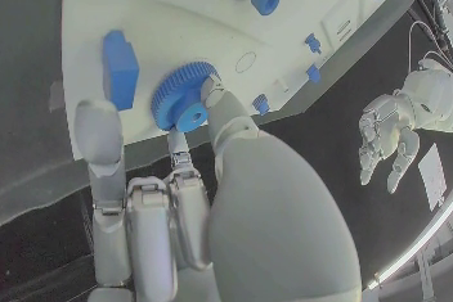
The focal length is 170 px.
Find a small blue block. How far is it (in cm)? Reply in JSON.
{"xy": [119, 67], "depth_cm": 5.9}
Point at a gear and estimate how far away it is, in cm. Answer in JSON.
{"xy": [185, 97], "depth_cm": 11.9}
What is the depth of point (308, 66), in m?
0.27
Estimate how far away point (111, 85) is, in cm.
6.1
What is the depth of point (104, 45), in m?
0.06
